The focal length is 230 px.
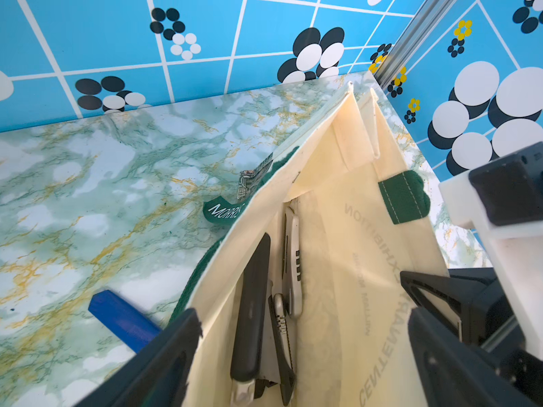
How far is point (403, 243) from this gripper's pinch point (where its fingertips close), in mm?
154

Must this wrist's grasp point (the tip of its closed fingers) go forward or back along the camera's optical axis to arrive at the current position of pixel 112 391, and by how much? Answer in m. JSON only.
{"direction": "back", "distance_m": 0.031}

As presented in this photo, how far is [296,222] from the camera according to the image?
0.34 meters

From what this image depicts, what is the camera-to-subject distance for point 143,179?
13.25 inches

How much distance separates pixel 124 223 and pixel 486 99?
0.66 metres

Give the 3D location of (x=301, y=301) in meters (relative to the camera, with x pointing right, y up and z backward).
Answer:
(0.043, -0.125, -0.315)

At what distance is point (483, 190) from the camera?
0.11 m

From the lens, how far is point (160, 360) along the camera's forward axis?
78 mm

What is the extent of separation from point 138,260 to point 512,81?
66.9cm

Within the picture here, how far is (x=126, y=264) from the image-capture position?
0.993 feet

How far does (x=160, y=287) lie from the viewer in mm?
303

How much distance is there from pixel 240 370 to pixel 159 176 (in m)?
0.25

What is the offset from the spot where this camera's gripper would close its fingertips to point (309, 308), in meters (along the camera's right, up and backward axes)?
(0.040, -0.086, -0.213)

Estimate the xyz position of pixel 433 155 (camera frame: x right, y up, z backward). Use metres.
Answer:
(0.419, 0.115, -0.536)

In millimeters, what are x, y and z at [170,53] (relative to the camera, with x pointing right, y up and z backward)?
(-133, 189, -315)

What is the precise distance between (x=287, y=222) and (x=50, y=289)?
0.894 ft

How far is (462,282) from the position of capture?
15.6cm

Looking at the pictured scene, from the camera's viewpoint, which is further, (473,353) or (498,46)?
(498,46)

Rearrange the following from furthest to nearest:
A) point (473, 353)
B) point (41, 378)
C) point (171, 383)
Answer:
point (41, 378) > point (171, 383) > point (473, 353)

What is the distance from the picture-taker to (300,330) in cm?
31.1

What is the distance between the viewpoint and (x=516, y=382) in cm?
10.5

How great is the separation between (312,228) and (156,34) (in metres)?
0.30

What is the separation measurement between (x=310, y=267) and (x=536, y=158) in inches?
10.17

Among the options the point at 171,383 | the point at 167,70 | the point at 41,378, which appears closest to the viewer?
the point at 171,383

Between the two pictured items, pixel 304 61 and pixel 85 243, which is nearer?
pixel 85 243

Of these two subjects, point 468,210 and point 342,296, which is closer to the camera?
point 468,210

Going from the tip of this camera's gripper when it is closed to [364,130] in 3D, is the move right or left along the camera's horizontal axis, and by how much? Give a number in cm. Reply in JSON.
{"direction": "right", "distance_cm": 5.8}
